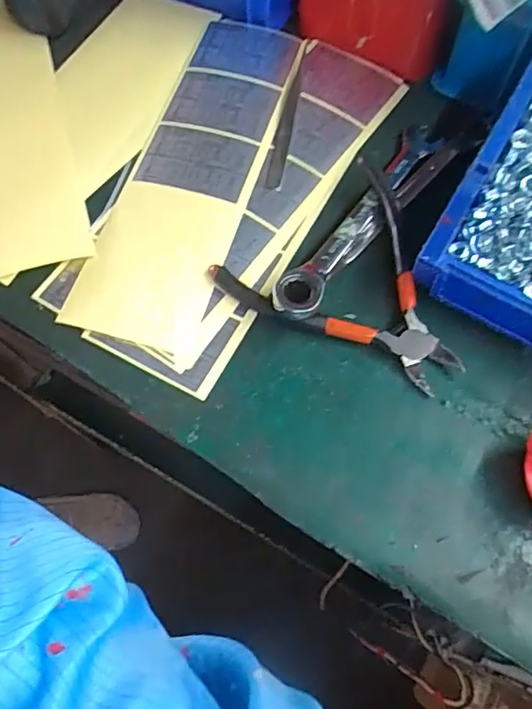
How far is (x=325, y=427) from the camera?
29.9 centimetres

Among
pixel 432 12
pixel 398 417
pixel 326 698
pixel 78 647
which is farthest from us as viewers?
pixel 326 698

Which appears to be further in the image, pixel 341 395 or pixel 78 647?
pixel 341 395

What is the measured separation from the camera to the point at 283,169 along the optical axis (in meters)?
0.37

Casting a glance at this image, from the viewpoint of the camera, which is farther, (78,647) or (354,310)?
(354,310)

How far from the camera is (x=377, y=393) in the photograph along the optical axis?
0.31 m

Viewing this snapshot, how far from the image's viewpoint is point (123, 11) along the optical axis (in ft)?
1.42

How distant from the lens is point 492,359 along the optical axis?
12.28 inches

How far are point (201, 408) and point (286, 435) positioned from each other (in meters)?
0.05

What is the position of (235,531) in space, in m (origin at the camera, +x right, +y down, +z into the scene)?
(-0.066, 0.386, 1.169)

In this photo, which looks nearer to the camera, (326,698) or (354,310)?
(354,310)

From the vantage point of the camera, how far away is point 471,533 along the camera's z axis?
27.6 centimetres

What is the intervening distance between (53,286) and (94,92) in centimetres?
17.2

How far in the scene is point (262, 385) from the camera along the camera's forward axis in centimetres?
31.0

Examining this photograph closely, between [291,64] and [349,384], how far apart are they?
251 millimetres

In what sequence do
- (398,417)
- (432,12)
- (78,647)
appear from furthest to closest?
(432,12), (398,417), (78,647)

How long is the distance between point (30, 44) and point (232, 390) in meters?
0.33

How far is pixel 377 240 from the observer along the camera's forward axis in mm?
344

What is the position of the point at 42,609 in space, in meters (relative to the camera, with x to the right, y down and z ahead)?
(-0.079, 0.091, 0.190)

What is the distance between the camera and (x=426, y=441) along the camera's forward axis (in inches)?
11.64

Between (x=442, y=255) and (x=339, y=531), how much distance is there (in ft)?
0.51

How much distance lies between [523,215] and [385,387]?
12.3 cm

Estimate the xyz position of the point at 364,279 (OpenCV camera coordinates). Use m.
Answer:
(0.062, -0.047, 0.336)
